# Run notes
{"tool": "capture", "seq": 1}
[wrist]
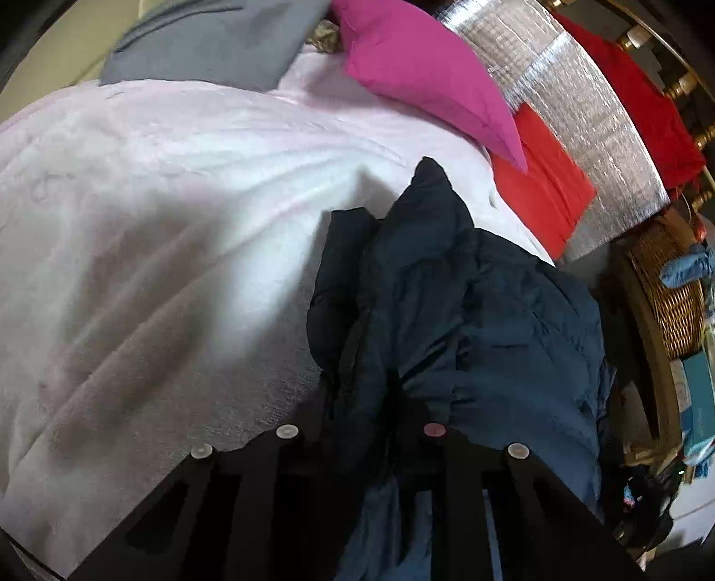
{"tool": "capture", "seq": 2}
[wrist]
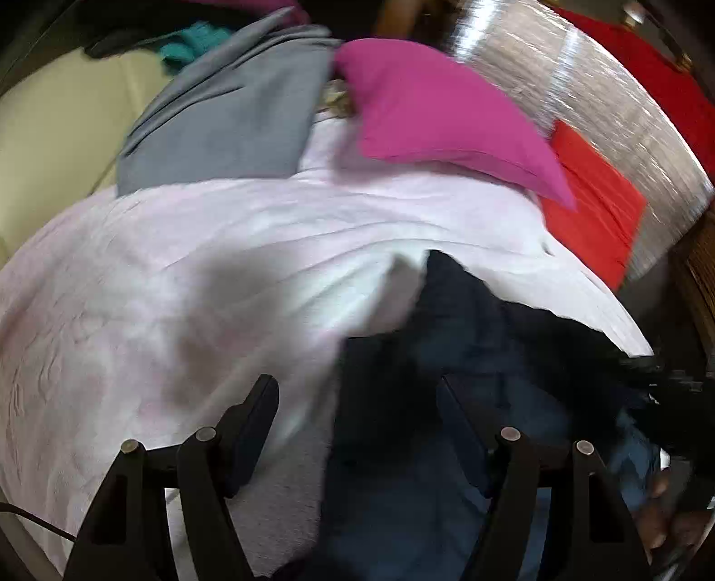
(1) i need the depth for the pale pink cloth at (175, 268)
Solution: 192 mm
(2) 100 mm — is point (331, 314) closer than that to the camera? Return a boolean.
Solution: false
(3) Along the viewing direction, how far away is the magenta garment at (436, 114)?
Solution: 254 mm
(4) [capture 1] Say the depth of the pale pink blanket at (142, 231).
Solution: 118 mm
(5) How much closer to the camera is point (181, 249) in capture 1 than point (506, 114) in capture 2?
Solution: 164 mm
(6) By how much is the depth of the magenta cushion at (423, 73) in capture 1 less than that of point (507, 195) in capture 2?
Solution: 112 mm
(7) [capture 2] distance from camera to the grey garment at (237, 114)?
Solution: 279 mm
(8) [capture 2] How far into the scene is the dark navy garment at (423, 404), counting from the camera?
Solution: 134 mm
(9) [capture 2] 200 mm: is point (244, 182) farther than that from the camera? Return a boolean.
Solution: true
